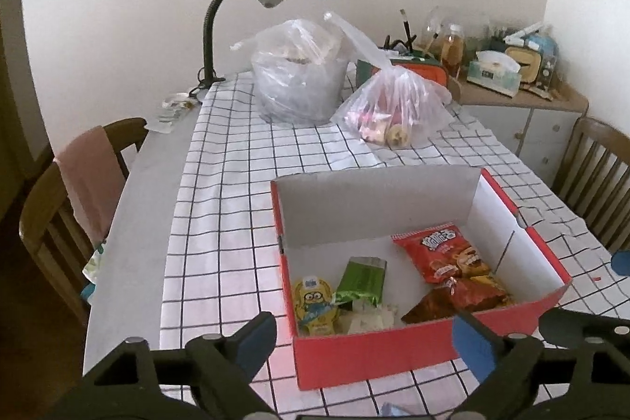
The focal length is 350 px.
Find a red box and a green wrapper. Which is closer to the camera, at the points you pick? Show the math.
Red box: at (369, 354), depth ≈ 28.3 cm
Green wrapper: at (361, 281), depth ≈ 36.3 cm
Depths: 28.3 < 36.3
Closer: red box
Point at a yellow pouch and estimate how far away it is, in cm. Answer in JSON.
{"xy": [312, 304], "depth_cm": 38.5}
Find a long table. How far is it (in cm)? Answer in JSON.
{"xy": [147, 202], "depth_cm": 50.1}
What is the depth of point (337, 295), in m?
0.343
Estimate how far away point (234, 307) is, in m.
0.382
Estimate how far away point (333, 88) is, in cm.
69.8
